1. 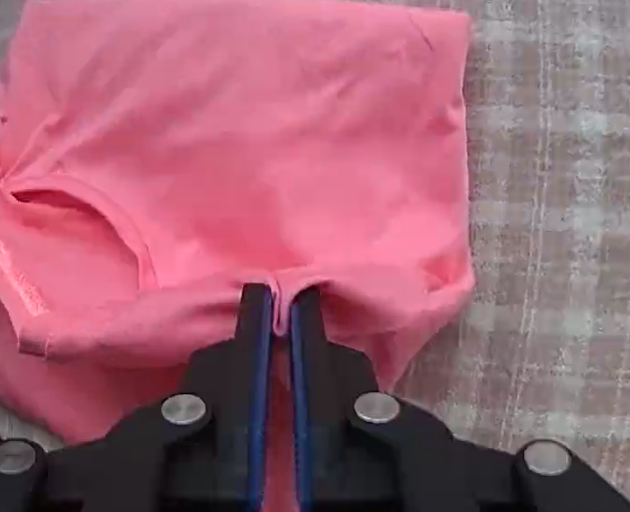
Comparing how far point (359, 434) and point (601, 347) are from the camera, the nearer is point (359, 434).
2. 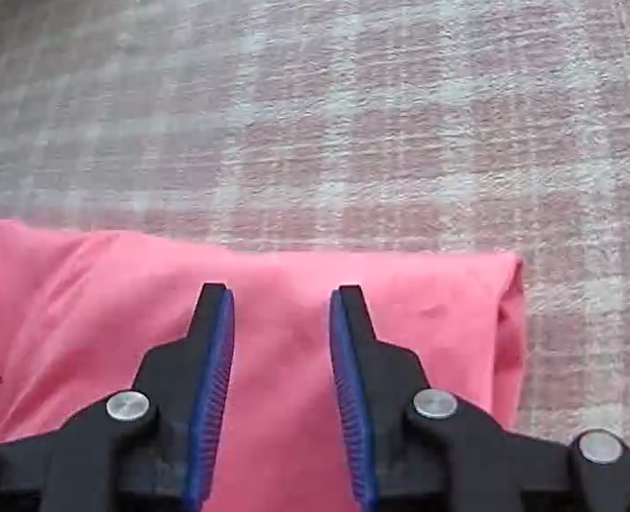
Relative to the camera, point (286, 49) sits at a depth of 0.233 m.
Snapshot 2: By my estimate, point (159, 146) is 0.247 m from the camera.
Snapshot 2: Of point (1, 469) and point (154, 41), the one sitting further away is point (154, 41).
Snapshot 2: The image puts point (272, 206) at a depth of 0.213 m.
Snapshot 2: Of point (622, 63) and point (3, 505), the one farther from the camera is point (622, 63).
